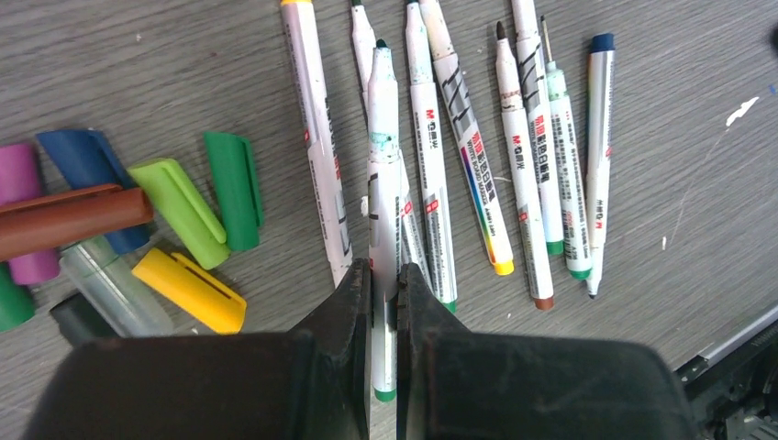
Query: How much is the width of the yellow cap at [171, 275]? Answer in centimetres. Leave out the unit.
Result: 1.4
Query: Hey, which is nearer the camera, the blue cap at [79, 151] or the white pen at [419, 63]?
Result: blue cap
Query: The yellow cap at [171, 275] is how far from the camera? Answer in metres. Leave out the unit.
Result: 0.134
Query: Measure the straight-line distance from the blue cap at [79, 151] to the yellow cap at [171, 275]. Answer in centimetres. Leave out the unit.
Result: 4.6
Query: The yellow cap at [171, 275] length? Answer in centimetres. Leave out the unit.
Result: 4.0
